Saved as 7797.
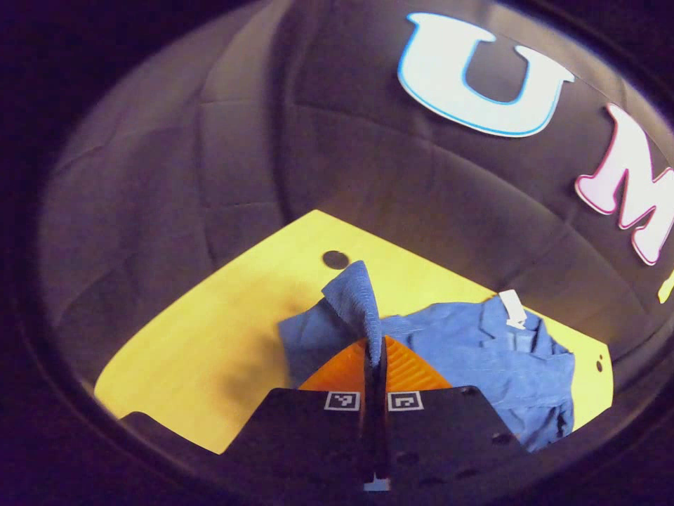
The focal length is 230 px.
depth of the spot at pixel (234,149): 48.3 centimeters
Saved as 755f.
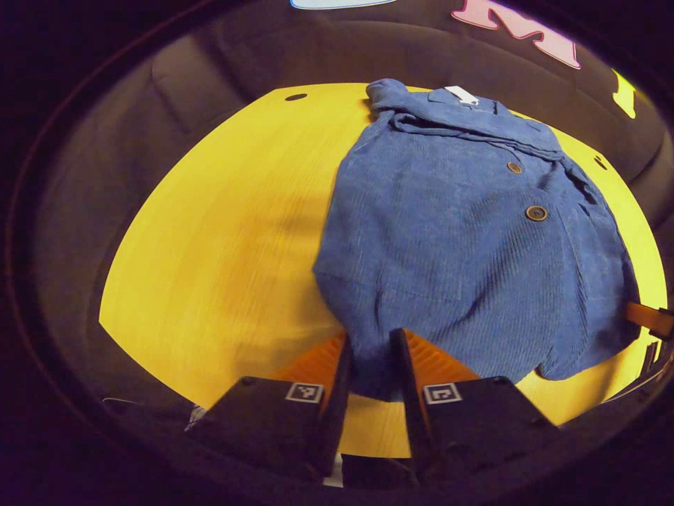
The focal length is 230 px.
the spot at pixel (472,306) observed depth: 14.5 centimeters
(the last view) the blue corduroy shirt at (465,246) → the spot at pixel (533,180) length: 20.7 centimeters
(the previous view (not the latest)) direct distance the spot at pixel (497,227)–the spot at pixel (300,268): 41.3 centimeters
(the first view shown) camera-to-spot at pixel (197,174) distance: 48.9 centimeters
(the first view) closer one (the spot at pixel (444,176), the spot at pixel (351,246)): the spot at pixel (444,176)
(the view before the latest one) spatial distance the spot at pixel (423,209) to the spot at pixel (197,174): 58.5 centimeters
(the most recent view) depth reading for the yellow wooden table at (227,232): 23.8 centimeters
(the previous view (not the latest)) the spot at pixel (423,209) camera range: 43.8 centimeters
